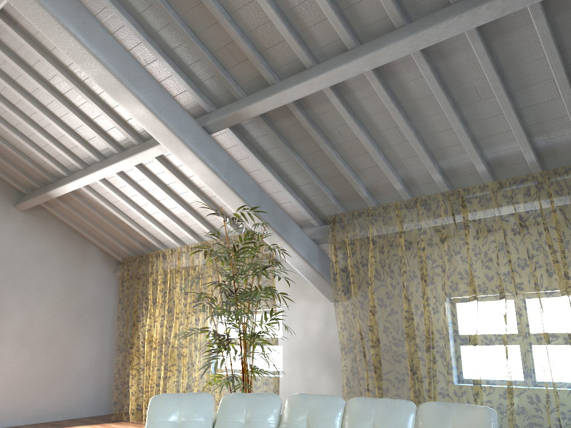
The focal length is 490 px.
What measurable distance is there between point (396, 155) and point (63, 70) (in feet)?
11.7

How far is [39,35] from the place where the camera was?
195 inches

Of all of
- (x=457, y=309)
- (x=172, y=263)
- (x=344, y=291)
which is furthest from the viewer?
(x=172, y=263)

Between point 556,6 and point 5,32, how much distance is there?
501 centimetres

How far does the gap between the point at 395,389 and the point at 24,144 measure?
28.2 ft

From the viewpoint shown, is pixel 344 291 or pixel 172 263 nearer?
pixel 344 291

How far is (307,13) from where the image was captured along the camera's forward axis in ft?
12.8

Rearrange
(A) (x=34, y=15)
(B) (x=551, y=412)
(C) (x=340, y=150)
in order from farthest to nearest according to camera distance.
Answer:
1. (B) (x=551, y=412)
2. (C) (x=340, y=150)
3. (A) (x=34, y=15)

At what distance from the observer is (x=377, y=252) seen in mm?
11633

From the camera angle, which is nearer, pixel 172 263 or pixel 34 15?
pixel 34 15

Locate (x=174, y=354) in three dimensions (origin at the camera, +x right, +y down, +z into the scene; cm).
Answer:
(-527, 667, 2343)

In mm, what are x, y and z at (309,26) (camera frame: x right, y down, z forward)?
(192, -1519, 4002)

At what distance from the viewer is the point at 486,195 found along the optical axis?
10358 millimetres

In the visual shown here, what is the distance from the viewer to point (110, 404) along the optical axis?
840 cm

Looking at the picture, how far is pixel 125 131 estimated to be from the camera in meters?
5.71

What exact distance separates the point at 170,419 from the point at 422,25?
3.33 m

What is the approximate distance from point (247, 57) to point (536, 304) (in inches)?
302

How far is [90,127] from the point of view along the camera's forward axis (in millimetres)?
5844

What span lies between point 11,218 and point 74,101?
121 inches

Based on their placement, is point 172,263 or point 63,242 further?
point 172,263

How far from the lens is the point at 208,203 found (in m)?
6.49

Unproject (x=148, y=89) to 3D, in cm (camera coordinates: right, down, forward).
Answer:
(-124, -113, 449)

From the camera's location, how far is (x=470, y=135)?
4408 mm
